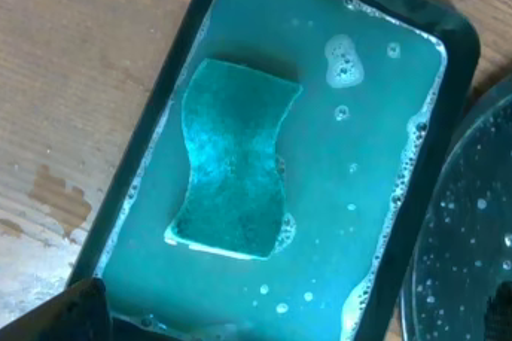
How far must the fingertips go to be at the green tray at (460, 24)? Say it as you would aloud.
two hundred eighty-three millimetres
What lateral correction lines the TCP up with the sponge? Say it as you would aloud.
left: forty-three millimetres
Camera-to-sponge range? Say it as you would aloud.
three hundred three millimetres
